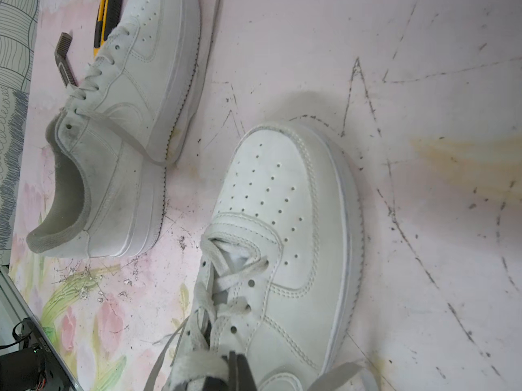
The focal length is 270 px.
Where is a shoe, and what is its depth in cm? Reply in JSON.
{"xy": [108, 132], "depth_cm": 23.8}
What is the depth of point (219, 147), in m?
0.260
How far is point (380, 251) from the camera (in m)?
0.176
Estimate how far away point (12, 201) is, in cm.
65.0
